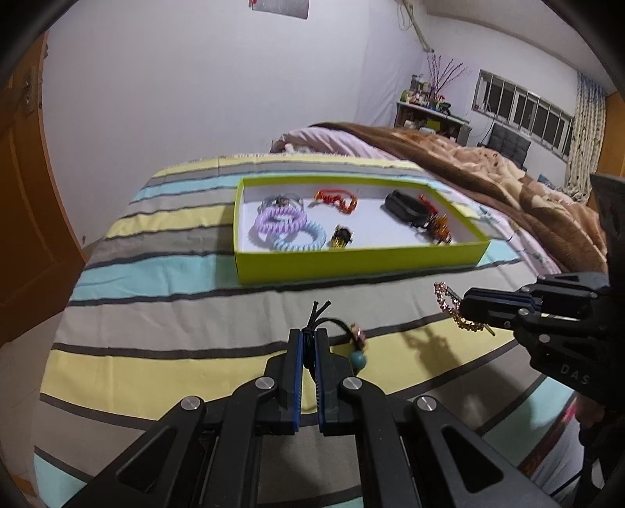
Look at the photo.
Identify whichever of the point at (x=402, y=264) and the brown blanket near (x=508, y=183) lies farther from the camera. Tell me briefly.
The brown blanket near (x=508, y=183) is farther.
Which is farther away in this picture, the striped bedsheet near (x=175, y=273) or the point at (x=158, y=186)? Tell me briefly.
The point at (x=158, y=186) is further away.
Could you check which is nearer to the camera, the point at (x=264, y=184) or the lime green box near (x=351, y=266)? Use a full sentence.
It looks like the lime green box near (x=351, y=266) is nearer.
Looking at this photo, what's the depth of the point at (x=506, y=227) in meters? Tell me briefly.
That's 0.450 metres.
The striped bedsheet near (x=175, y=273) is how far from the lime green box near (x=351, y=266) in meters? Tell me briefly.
approx 0.155 metres
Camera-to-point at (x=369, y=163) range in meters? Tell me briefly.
It's roughly 0.455 metres from the lens.
